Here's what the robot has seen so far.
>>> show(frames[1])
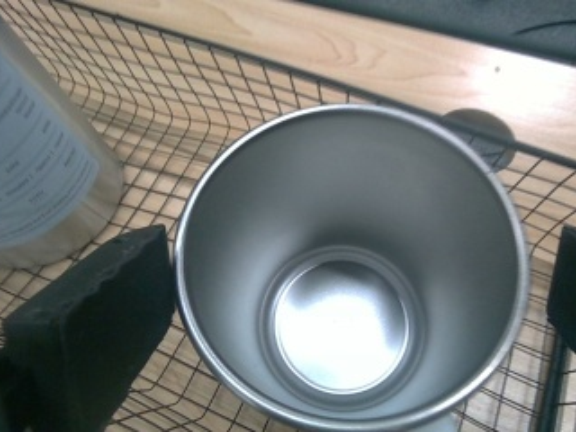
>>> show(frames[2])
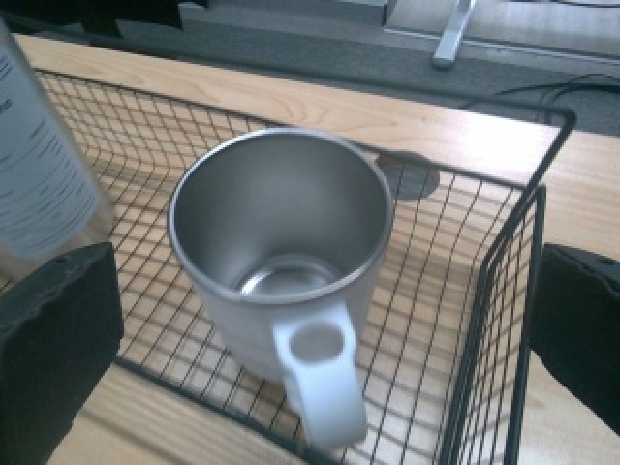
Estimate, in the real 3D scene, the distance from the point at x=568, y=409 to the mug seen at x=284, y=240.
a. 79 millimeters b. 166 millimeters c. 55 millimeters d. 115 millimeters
b
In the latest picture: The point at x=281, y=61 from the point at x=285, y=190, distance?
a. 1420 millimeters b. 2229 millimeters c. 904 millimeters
a
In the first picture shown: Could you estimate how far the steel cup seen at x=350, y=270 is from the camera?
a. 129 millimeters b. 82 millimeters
a
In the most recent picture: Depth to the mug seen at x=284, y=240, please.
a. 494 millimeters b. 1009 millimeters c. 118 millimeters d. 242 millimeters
d
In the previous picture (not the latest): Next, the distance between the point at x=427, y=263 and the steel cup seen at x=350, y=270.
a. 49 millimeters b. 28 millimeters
b
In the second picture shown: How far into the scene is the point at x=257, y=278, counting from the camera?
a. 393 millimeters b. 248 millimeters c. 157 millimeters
b
